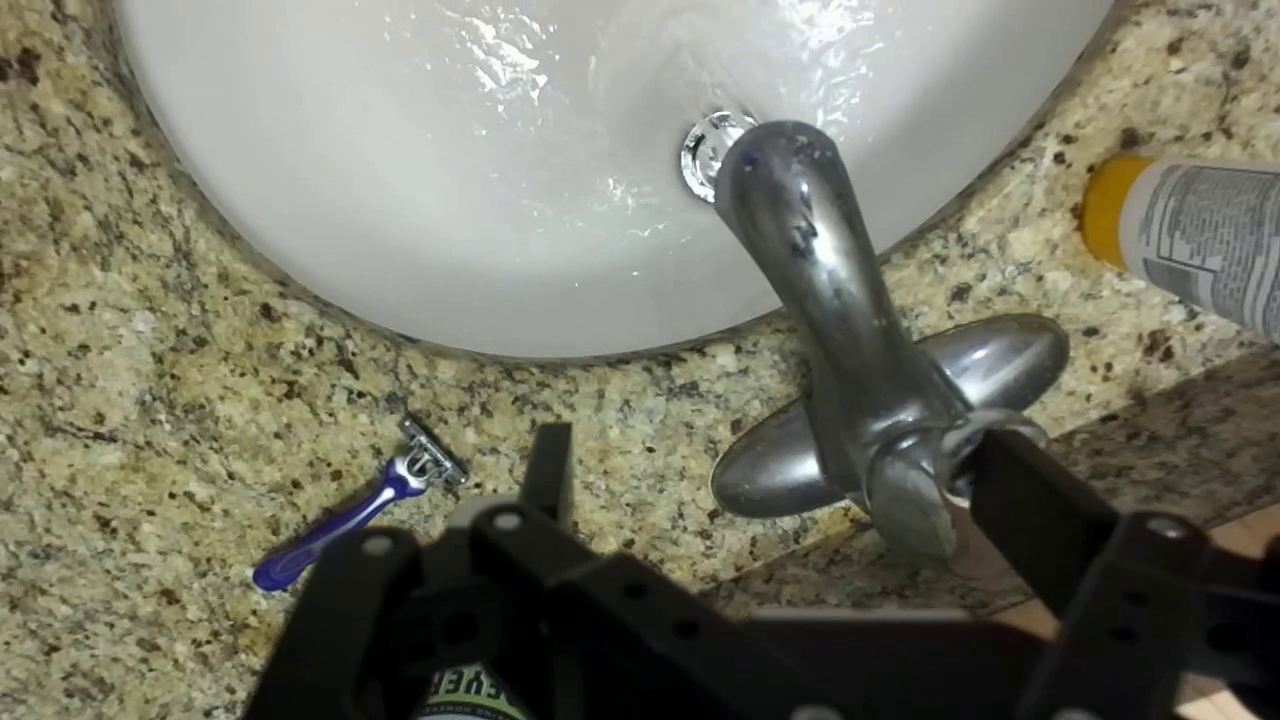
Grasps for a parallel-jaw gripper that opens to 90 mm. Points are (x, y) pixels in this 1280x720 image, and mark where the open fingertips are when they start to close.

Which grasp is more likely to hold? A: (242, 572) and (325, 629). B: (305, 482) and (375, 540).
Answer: B

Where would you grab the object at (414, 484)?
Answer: [[315, 490], [367, 530]]

